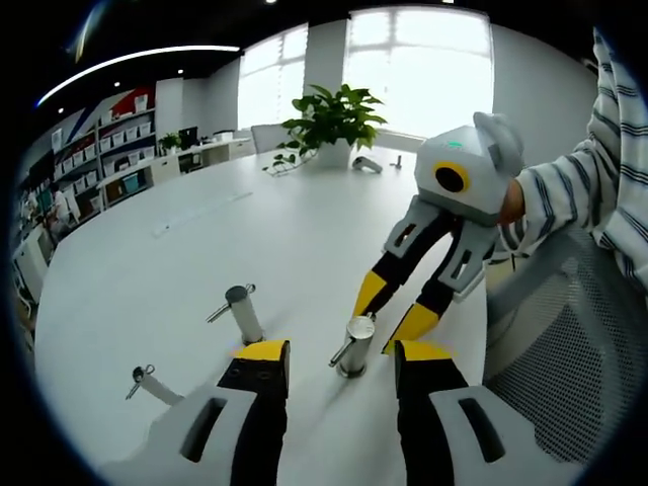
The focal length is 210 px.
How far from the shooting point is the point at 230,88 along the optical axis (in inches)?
121.47

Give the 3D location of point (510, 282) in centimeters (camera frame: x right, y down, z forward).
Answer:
(23.0, 4.7, 21.7)

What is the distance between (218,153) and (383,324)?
3.520 metres

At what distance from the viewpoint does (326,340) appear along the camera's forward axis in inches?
7.68

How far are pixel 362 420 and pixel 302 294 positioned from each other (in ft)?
0.515

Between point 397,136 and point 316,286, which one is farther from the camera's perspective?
point 397,136

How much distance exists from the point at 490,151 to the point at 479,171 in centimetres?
2.0

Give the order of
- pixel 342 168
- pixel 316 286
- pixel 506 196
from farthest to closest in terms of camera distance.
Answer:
pixel 342 168, pixel 316 286, pixel 506 196

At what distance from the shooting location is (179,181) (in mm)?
685

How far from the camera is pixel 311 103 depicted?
0.690m

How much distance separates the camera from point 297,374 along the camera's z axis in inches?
6.35

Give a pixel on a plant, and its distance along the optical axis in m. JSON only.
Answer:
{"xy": [334, 115], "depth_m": 0.685}

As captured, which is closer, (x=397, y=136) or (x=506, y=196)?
(x=506, y=196)

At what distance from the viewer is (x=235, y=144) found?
262.1 cm

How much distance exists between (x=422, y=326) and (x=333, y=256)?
0.635ft

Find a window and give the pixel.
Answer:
(421, 60)

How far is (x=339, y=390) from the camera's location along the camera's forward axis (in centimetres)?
15.1

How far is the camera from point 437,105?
175.6cm

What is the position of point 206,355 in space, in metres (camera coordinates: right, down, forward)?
(-0.129, 0.105, 0.159)
